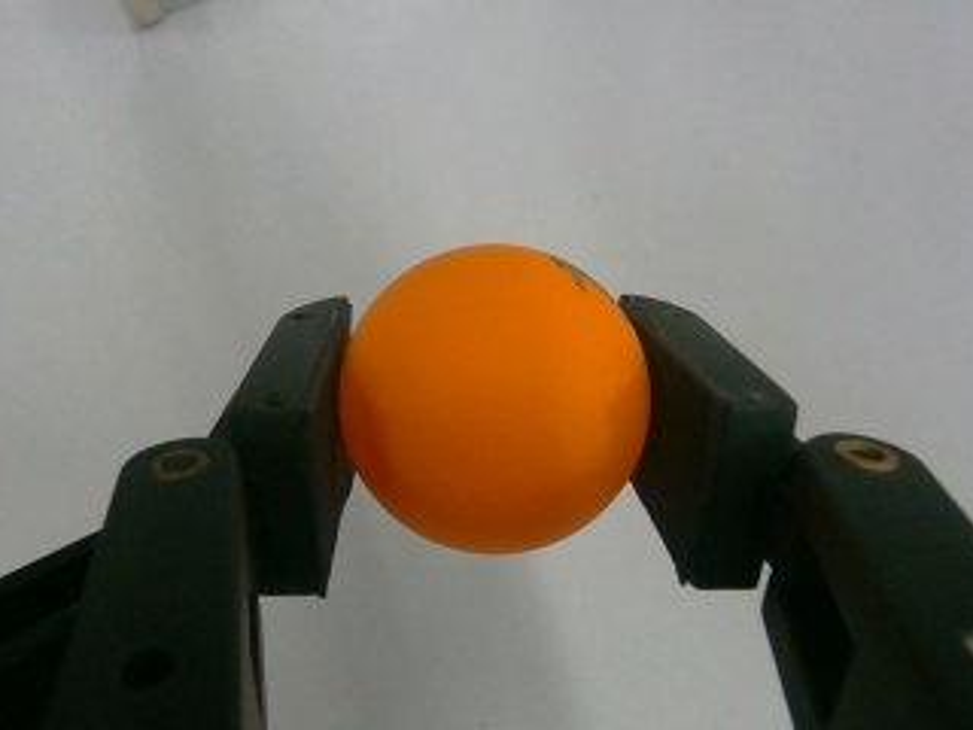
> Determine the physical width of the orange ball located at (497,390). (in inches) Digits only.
1.6
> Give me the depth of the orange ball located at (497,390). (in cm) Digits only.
8.4
